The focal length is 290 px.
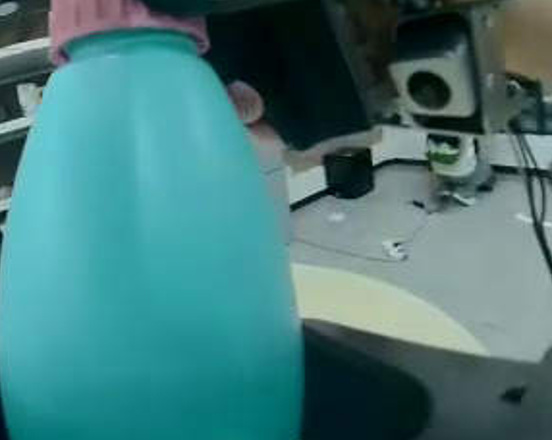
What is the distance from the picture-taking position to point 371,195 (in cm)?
358.5

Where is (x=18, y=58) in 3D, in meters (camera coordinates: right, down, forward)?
(-1.401, -0.944, 1.055)

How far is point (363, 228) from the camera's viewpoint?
2879 mm

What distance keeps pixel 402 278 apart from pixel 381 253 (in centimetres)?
35.1

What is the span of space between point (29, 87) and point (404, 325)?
2063 mm

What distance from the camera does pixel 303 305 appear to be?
746mm

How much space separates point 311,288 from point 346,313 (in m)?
0.124

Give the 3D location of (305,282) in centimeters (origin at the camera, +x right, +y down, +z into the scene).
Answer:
(8.3, 16.8, 83.3)

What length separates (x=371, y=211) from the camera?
125.76 inches

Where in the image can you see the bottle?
[147, 307]

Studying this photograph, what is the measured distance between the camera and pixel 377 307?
28.16 inches

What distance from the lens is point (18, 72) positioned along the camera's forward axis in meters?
1.285

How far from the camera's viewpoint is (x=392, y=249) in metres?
2.436

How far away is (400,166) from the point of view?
14.534 ft

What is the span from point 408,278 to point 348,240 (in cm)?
69.6
